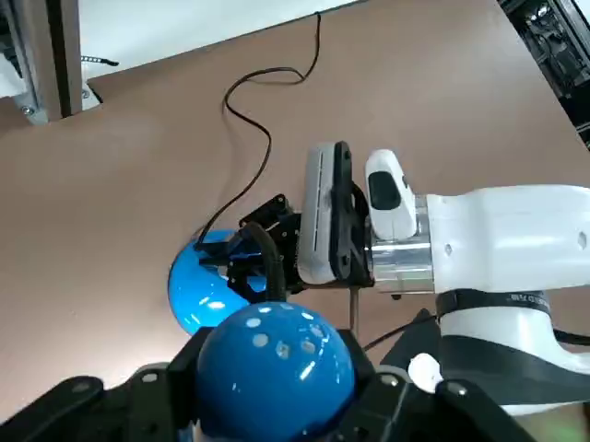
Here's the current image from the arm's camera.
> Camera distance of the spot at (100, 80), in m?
Looks like 0.435 meters.
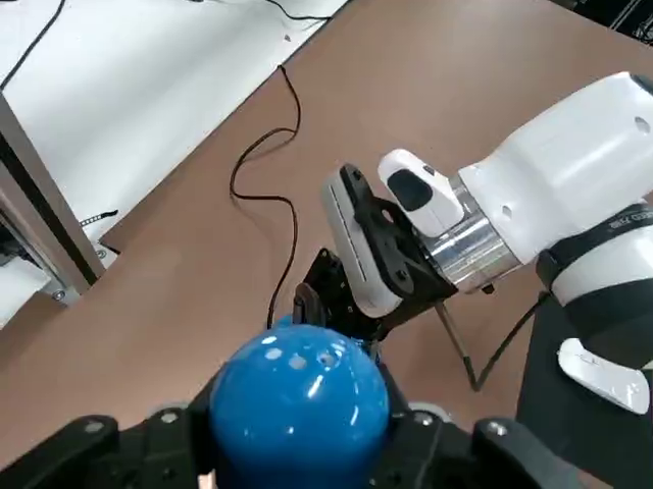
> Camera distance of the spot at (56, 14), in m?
Looks like 0.686 meters.
